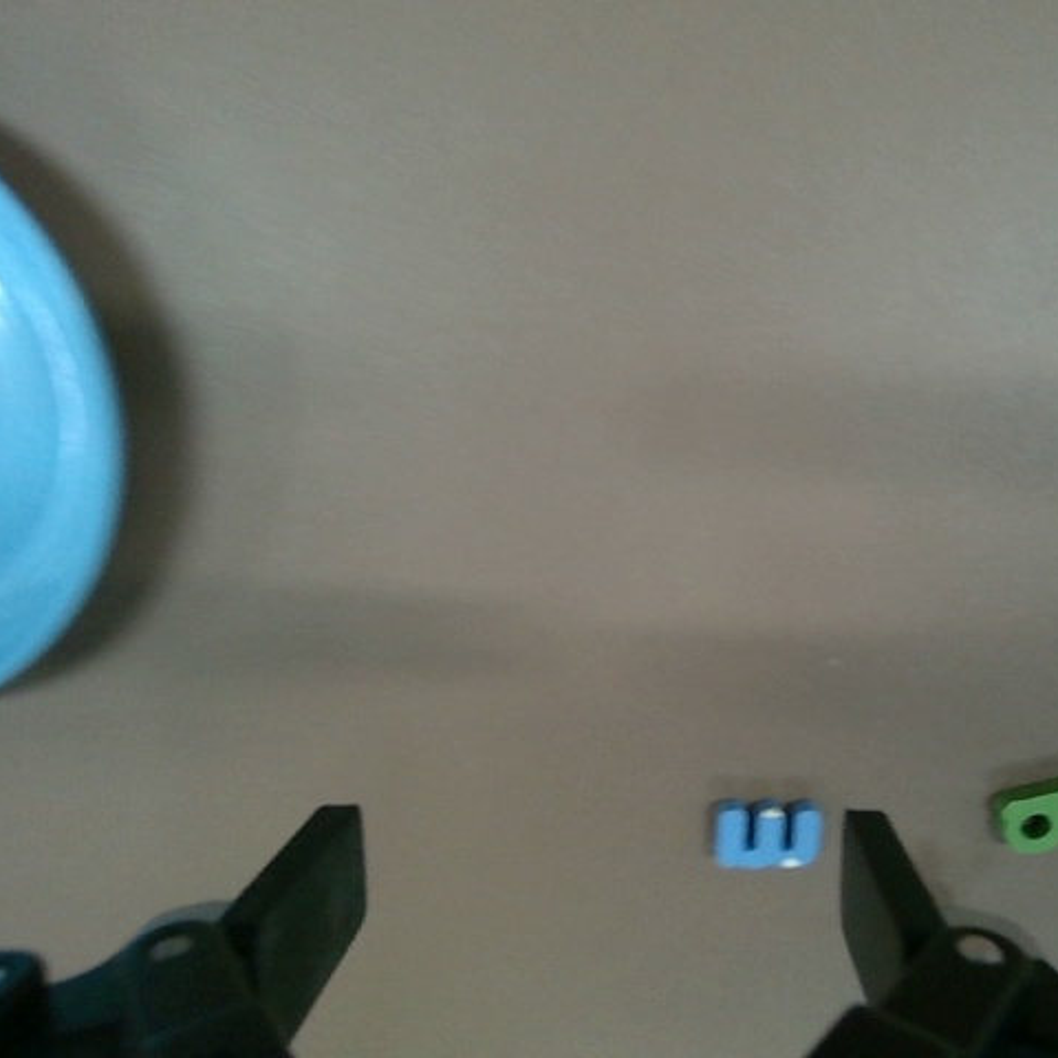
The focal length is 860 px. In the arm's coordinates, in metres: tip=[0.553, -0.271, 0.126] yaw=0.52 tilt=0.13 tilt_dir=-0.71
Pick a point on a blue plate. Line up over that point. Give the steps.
Blue plate: at (34, 446)
Where the gripper would land: (607, 637)
Offset right in the picture ~ -0.176 m
Offset up in the picture ~ 0.072 m
Picture right, in the arm's axes = (cos(yaw), sin(yaw)) = (cos(0.52), sin(0.52)) = (0.868, 0.497)
Picture up, in the arm's axes = (-sin(yaw), cos(yaw)) = (-0.497, 0.868)
Move = offset right * picture right + offset up * picture up = -0.176 * (0.868, 0.497) + 0.072 * (-0.497, 0.868) = (-0.189, -0.025) m
Target = tip + move = (0.553, -0.271) + (-0.189, -0.025) = (0.364, -0.296) m
Length of the move = sqrt((-0.189)**2 + (-0.025)**2) = 0.191 m
Lined up before the move (within 0.02 m)? 0.191 >= 0.02, so no
